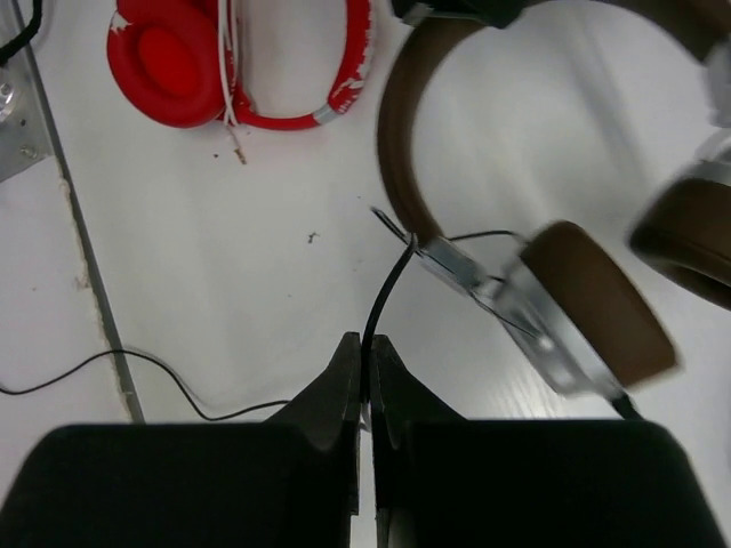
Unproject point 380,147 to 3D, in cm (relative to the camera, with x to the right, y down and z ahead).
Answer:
(0.3, -6.0, 20.6)

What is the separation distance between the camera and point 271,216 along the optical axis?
1.168ft

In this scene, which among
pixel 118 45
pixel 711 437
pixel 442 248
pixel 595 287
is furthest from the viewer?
pixel 118 45

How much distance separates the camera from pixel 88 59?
0.405 meters

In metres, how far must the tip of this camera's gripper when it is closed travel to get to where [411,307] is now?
0.181

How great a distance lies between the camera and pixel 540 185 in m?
0.311

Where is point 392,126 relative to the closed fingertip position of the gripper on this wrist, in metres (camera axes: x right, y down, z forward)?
(0.011, -0.091, 0.053)

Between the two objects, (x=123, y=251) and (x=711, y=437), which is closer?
(x=711, y=437)

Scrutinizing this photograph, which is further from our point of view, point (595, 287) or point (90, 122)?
point (90, 122)

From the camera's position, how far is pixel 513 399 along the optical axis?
0.309 metres

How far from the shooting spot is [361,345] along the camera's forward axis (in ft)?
0.427

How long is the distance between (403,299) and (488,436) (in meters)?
0.296

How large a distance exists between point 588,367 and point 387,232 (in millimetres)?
193

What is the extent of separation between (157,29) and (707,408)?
1.461 ft

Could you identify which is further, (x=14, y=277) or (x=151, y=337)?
(x=14, y=277)

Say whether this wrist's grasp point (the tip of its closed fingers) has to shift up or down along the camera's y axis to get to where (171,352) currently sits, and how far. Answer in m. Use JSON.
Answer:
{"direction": "down", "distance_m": 0.039}

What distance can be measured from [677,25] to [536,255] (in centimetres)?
10.5

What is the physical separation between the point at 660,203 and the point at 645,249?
0.061 ft

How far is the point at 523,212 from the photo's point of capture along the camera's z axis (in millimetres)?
313

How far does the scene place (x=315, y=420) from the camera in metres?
0.079

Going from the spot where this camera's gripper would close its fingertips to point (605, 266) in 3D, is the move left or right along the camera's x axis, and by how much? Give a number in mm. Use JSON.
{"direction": "right", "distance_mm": 88}

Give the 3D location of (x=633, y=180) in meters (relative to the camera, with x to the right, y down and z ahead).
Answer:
(0.173, -0.066, 0.297)

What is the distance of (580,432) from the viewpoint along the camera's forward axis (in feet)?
0.110

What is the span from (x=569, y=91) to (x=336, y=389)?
0.983 feet

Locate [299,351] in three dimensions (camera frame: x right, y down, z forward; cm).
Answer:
(-5.7, 5.5, 34.6)

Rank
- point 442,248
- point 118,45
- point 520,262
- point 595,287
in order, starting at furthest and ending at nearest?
1. point 118,45
2. point 442,248
3. point 520,262
4. point 595,287

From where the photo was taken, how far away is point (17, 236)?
40.8cm
